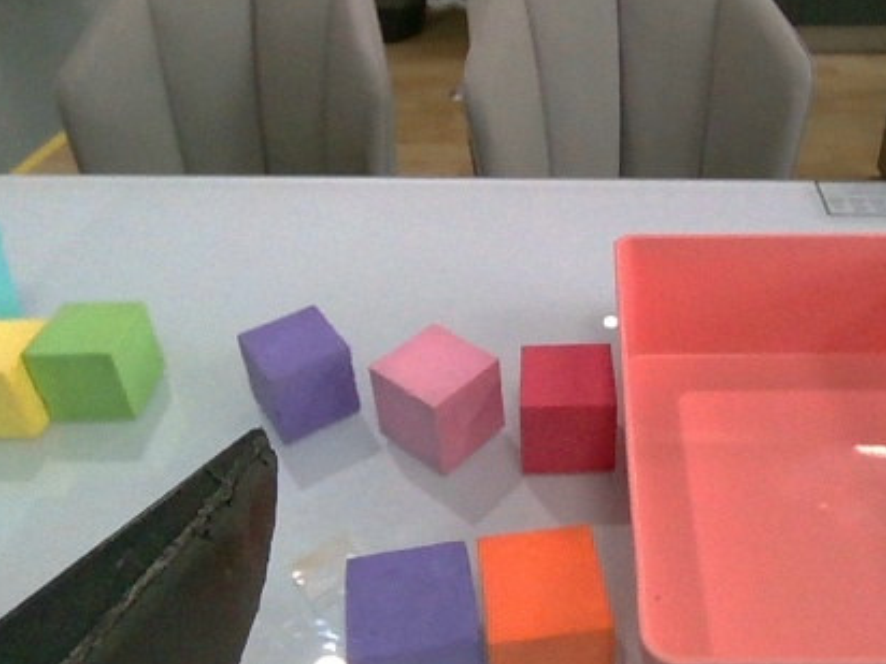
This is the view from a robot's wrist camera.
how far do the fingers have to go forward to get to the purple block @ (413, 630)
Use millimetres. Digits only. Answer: 185
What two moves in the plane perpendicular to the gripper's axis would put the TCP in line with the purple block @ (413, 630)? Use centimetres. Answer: left: 7.6 and down: 27.1
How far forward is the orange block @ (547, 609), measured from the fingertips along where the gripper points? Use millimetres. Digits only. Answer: 199
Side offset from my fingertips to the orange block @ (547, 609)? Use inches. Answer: left: 0.6
